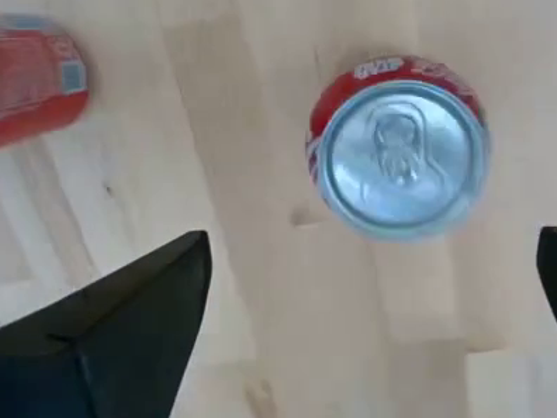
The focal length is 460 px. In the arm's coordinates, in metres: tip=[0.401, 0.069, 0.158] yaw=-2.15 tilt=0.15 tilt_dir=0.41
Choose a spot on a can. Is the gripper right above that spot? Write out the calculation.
Can: pixel (398, 151)
Where the gripper would land: (379, 201)
Offset right in the picture ≈ 0.006 m
Offset up in the picture ≈ 0.017 m
Picture right, in the arm's axes = (cos(yaw), sin(yaw)) = (cos(-2.15), sin(-2.15)) = (-0.547, -0.837)
Picture up, in the arm's axes = (-sin(yaw), cos(yaw)) = (0.837, -0.547)
Move = offset right * picture right + offset up * picture up = 0.006 * (-0.547, -0.837) + 0.017 * (0.837, -0.547) = (0.011, -0.014) m
Goal = tip + move = (0.401, 0.069) + (0.011, -0.014) = (0.412, 0.055) m
Distance to move = sqrt(0.011^2 + (-0.014)^2) = 0.018 m
Lined up (within 0.02 m)? 0.018 < 0.02, so yes
